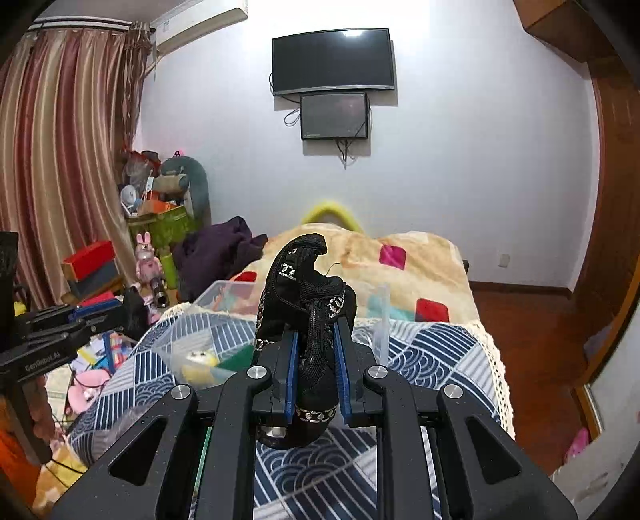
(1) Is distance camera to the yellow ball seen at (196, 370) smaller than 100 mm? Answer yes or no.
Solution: no
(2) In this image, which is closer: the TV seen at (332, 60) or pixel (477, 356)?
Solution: pixel (477, 356)
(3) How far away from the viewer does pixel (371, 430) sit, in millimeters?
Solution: 196
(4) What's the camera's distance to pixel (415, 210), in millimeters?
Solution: 1432
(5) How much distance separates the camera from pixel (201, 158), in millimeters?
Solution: 1606
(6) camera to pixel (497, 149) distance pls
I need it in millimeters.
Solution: 1098
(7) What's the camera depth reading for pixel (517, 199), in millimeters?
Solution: 1183
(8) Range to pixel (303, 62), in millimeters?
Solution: 1114
